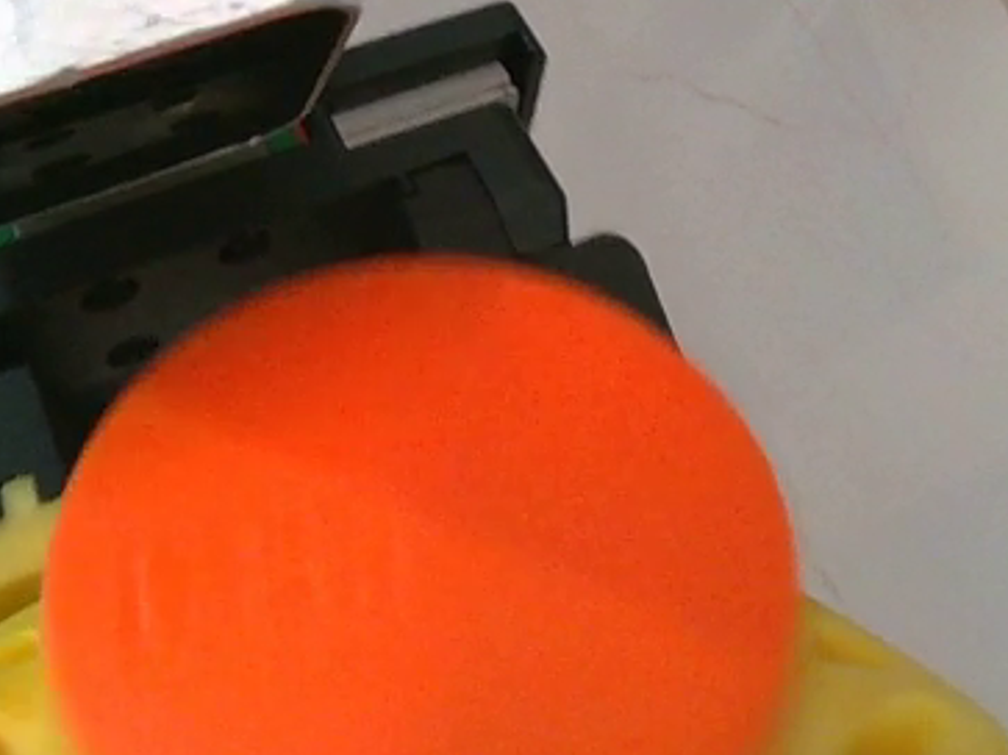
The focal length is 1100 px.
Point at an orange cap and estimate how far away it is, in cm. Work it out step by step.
Pixel: (423, 575)
Endpoints: (45, 607), (795, 607)
Size in pixels = 795 - 45 = 750 px
Physical size ≈ 4.7 cm
Depth = focal length × physical size / size in pixels = 1100 × 4.7 / 750 = 6.9 cm
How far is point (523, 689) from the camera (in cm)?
6.5
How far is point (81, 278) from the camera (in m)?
0.122
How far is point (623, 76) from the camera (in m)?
0.568
